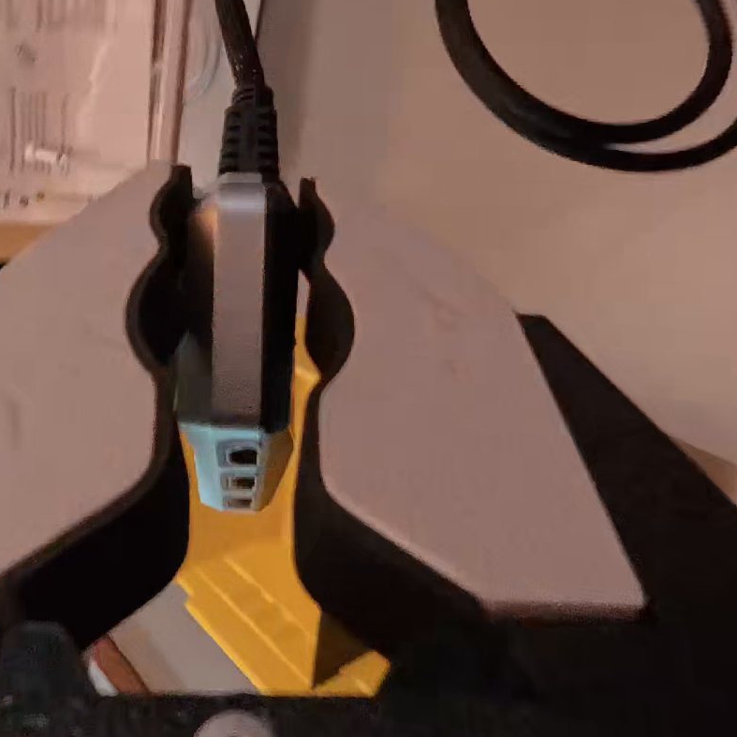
Pixel [673, 660] has a depth from the camera of 6.8 centimetres.
The grey switch at [233, 317] is at a depth of 11.2 centimetres.
A string stretched from pixel [681, 330] to the grey switch at [233, 317] would measure 32.9 centimetres.
The camera is separated from pixel [676, 405] by 40.4 centimetres.
Pixel [710, 720] sits 6.5 centimetres from the camera.
Pixel [681, 330] has a depth from the camera of 39.5 centimetres.
Measured from the camera, pixel [131, 69] is 47.2 centimetres away.
Pixel [676, 405] and pixel [710, 720] sit about 35.9 centimetres from each other.
